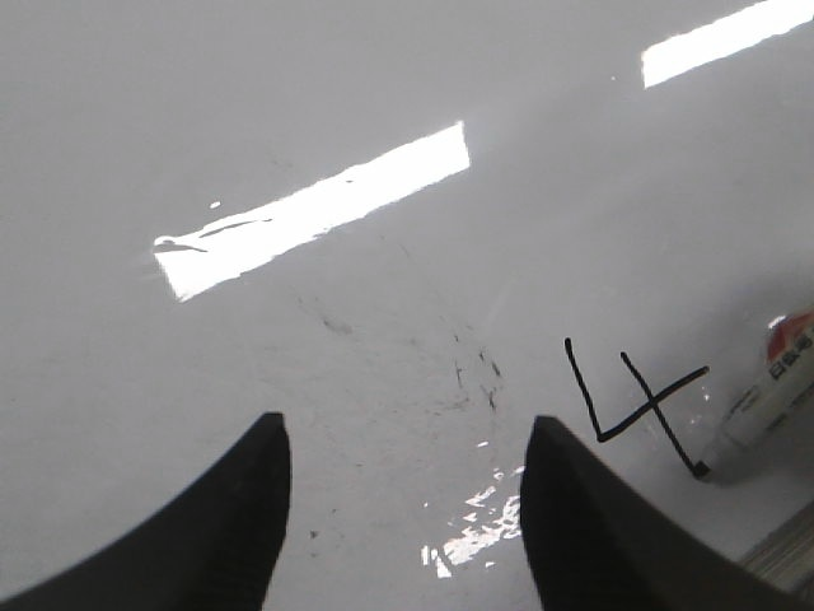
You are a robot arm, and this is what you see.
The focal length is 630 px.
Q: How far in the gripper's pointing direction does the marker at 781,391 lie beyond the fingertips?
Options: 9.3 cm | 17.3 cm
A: 9.3 cm
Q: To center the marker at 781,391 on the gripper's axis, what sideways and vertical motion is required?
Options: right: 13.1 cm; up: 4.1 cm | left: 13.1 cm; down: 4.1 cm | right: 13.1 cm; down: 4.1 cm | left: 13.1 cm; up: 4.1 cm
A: right: 13.1 cm; down: 4.1 cm
